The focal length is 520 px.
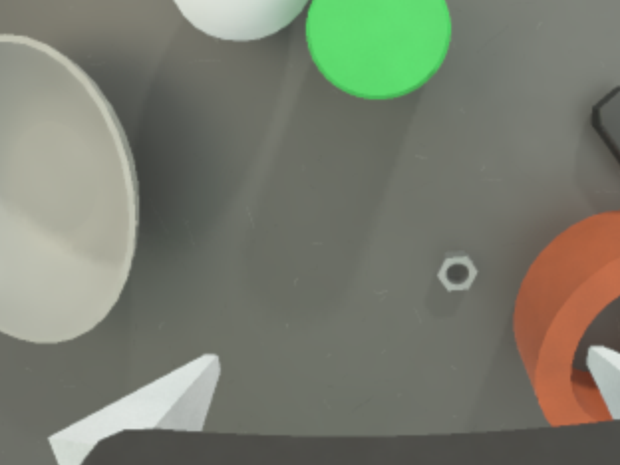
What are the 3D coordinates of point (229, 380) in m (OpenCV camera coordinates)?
(-0.045, 0.080, 0.275)

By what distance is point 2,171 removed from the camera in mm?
254

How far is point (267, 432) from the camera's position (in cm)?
28.3

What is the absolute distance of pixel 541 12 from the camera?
0.19 meters

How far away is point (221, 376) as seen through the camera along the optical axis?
275 millimetres

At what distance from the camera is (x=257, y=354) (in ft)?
0.88

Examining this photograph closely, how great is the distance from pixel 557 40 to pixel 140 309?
0.24 m

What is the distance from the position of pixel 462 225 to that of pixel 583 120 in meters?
0.07

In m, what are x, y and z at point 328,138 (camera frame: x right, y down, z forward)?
(0.008, -0.041, 0.226)

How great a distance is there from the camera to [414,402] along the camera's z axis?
262 millimetres

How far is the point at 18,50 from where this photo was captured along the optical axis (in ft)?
0.66

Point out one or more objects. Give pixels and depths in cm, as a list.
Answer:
- nut (458,281): 23.2 cm
- cylinder (378,28): 16.2 cm
- bowl (24,187): 25.5 cm

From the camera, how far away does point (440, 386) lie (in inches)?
10.10
